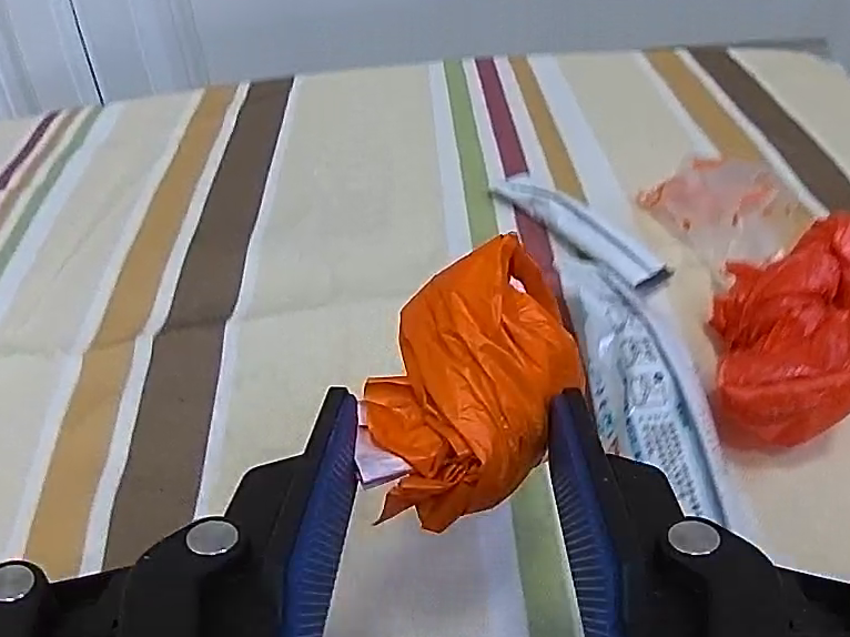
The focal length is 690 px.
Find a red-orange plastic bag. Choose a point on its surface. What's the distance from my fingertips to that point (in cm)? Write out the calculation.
Where the fingertips would meet: pixel (456, 419), depth ≈ 13.1 cm
Red-orange plastic bag: pixel (488, 353), depth ≈ 11.8 cm
Forward = object depth − fingertip depth = 11.8 − 13.1 = -1.3 cm
Right of the fingertips ≈ 0.6 cm
Down from the fingertips ≈ -1.5 cm
Straight-line distance = √(forward² + right² + down²) = √((-1.3)² + 0.6² + (-1.5)²) = 2.1 cm
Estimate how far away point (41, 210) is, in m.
0.330
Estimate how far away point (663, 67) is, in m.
0.408
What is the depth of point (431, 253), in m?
0.279
